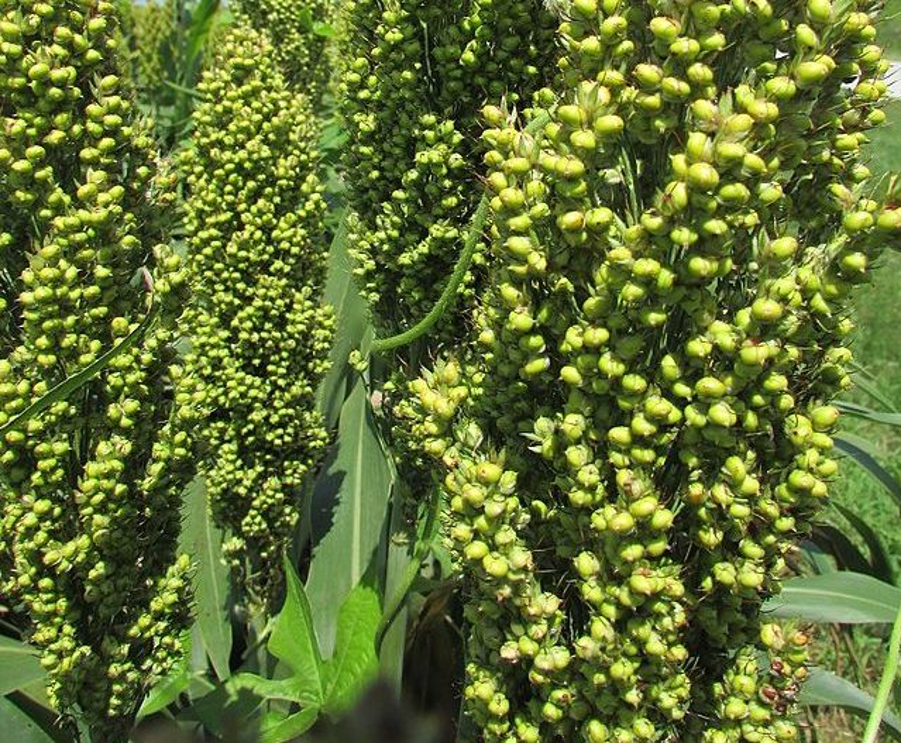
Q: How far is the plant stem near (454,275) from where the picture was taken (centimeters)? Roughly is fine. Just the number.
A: 42
